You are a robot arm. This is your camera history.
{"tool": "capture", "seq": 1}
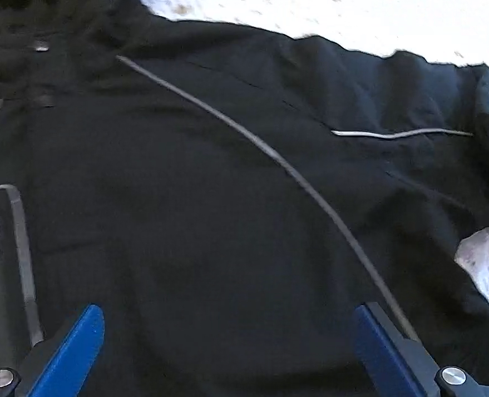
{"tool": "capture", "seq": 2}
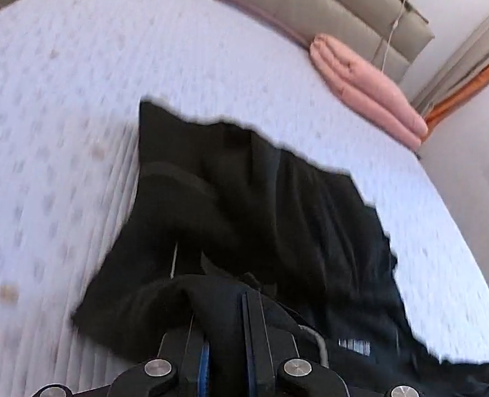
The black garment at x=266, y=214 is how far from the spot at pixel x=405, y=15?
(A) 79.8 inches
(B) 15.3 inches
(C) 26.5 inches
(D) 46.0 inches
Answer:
(A) 79.8 inches
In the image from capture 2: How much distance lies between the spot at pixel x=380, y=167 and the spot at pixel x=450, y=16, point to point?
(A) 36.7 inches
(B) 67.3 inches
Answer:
(B) 67.3 inches
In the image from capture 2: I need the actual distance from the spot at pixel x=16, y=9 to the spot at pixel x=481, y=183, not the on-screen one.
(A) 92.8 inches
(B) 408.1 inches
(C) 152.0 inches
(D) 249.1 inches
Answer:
(A) 92.8 inches
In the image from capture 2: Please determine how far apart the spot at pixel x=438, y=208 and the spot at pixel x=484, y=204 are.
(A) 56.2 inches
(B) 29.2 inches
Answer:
(B) 29.2 inches
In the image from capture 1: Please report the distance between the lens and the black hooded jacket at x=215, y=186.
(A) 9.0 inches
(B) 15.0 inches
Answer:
(A) 9.0 inches
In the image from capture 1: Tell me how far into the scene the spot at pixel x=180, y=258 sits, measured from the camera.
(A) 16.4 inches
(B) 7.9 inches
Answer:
(B) 7.9 inches
